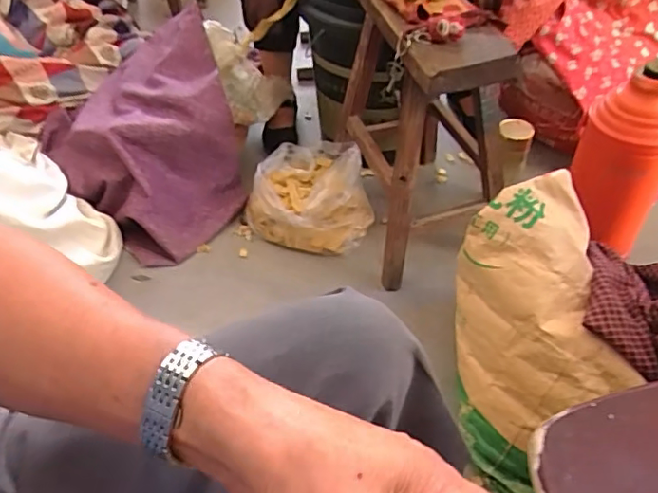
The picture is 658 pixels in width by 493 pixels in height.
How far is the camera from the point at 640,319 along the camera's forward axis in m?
0.676

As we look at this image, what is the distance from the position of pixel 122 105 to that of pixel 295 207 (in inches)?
17.40

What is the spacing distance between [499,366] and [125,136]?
33.12 inches

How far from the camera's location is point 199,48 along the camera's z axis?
50.35 inches

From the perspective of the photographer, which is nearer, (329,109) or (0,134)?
(329,109)

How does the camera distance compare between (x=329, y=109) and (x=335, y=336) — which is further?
(x=329, y=109)

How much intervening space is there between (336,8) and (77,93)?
30.80 inches

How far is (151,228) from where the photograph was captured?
1.118 meters

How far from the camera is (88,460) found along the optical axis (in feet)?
1.188

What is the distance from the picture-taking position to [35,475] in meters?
0.359

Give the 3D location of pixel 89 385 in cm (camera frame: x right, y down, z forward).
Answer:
(-11.3, 6.6, 26.9)

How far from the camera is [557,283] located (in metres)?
0.701

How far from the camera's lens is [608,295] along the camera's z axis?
694 millimetres

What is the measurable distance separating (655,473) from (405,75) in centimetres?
66.1

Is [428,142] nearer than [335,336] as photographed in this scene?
No

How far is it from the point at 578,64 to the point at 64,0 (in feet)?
4.492

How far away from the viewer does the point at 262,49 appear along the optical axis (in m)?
1.336

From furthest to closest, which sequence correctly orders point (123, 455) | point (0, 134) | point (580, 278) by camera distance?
point (0, 134), point (580, 278), point (123, 455)

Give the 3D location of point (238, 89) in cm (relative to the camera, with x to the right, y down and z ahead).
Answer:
(-20.0, -35.0, 128.9)

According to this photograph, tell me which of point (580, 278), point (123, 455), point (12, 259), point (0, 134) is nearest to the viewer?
point (12, 259)

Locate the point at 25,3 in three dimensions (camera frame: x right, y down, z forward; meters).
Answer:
(-0.835, -0.669, 1.639)

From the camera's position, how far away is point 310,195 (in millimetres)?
1118

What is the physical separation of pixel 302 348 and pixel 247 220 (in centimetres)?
82.9
